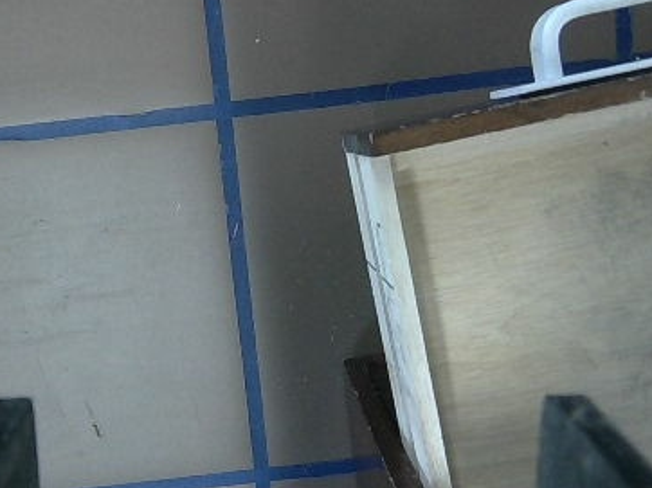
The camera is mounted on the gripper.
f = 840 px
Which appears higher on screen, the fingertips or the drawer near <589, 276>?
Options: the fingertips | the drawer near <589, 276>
the drawer near <589, 276>
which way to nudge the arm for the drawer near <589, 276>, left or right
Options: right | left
right
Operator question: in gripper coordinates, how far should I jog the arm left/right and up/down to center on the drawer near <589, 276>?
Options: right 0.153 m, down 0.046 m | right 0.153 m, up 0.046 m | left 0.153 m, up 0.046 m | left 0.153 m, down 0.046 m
right 0.153 m, down 0.046 m
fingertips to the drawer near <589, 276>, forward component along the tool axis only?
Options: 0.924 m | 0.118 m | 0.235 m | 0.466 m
0.235 m
